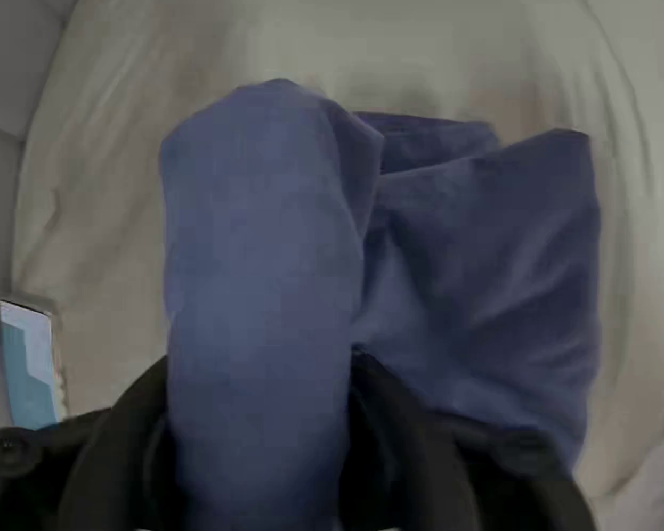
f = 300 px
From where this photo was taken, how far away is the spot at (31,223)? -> Roughly 0.156 meters from the viewpoint.
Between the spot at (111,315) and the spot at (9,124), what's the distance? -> Looks like 0.213 meters.
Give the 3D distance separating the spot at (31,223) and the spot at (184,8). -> Looks like 0.219 meters.
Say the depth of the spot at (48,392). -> Roughly 0.140 meters from the viewpoint.
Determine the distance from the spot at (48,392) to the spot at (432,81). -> Close to 0.326 meters.
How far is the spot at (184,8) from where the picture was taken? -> Somewhere near 0.156 meters.
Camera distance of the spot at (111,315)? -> 0.149 meters.
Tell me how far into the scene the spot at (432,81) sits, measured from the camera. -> Depth: 0.147 meters.
